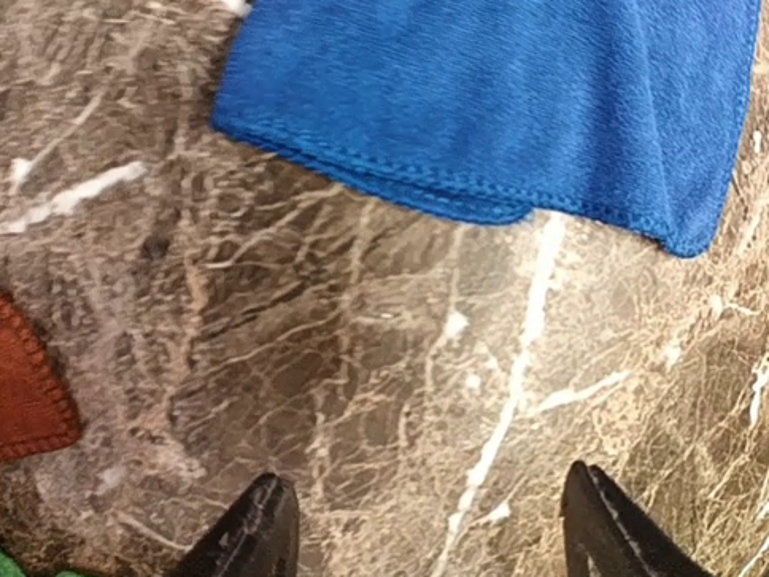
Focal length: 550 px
Input: Laying a cloth over one half of the frame, right or left, which half leaves the part of the blue towel at pixel <501, 24> covered?
Output: right
Input: To tow the blue towel at pixel <501, 24> further from the centre of the photo, which side of it should the rope be tied to, left or right?
Output: right
